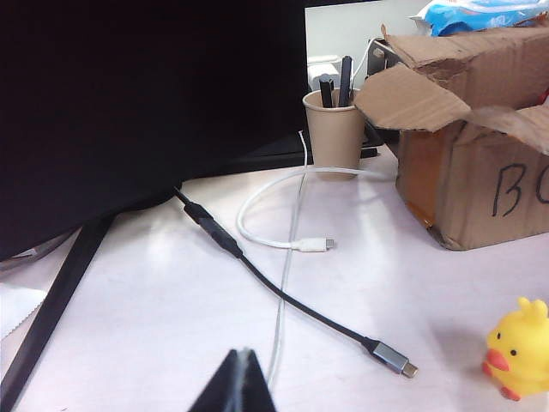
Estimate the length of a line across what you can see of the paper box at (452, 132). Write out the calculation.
Physical span ≈ 20.3 cm
Endpoints: (452, 37), (452, 248)
Apparent span = 248 − 37 = 211 px
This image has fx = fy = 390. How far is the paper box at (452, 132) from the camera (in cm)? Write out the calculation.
Depth = focal length × physical span / apparent span = 390 × 20.3 / 211 = 37.5 cm
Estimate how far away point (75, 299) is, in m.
0.33
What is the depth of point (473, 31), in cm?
39.8
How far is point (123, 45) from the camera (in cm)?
29.8
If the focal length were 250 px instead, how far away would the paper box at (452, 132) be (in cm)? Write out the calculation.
Depth = focal length × physical span / apparent span = 250 × 20.3 / 211 = 24.1 cm
